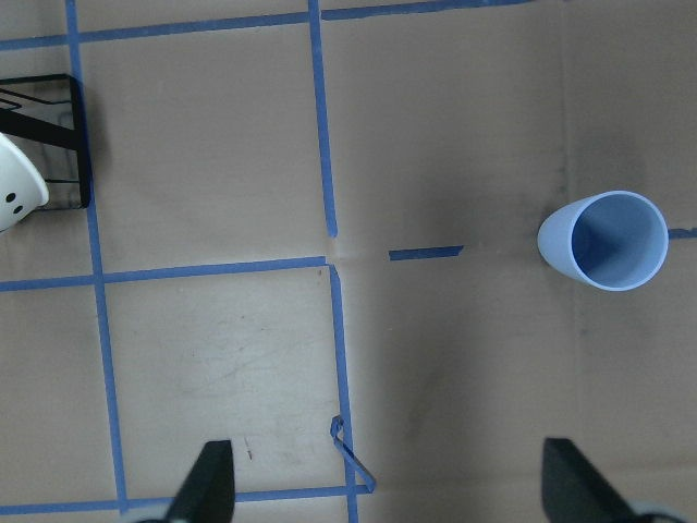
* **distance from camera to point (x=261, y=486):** 52.2 cm
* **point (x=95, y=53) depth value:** 49.5 cm
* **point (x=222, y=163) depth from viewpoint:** 50.0 cm
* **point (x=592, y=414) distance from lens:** 50.9 cm
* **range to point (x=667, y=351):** 50.3 cm
